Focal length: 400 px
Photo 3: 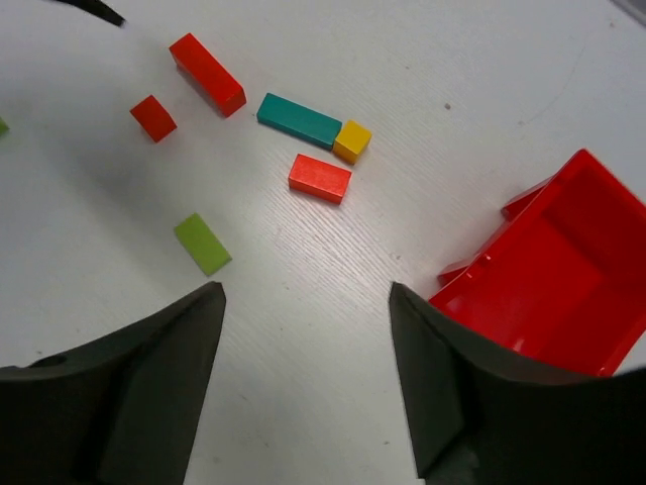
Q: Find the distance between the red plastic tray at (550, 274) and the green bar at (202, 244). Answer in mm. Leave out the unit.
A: 311
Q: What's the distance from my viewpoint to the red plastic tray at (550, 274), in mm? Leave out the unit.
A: 355
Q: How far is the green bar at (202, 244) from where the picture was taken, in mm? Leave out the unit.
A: 337
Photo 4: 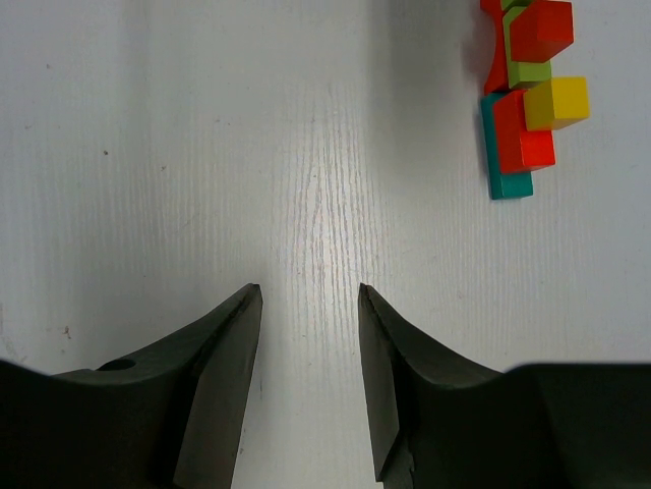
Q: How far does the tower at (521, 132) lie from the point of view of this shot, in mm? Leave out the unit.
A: 254
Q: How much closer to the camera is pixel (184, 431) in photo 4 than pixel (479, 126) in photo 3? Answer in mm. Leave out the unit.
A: 308
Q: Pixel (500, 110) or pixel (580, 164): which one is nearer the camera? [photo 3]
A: pixel (580, 164)
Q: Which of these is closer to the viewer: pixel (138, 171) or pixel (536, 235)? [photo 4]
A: pixel (138, 171)
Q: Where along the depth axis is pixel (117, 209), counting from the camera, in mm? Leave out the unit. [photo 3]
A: 349
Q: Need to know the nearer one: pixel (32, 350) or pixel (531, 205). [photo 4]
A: pixel (32, 350)
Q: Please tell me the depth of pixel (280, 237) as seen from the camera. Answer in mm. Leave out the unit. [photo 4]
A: 259
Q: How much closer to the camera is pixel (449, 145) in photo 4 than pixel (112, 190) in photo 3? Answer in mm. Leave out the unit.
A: 67
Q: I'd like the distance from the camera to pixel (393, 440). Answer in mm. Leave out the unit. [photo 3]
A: 326
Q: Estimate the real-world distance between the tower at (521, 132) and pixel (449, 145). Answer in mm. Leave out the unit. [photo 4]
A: 48
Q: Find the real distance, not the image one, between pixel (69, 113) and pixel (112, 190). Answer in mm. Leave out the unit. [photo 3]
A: 87
